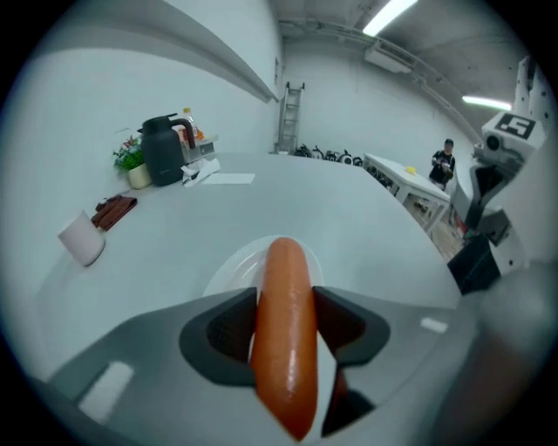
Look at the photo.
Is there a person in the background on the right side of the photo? Yes, a person is there
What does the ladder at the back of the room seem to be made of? It seems to be made of metal.
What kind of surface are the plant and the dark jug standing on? A smooth, pale tabletop
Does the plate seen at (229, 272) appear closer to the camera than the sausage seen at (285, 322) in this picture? no
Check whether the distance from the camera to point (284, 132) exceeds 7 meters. no
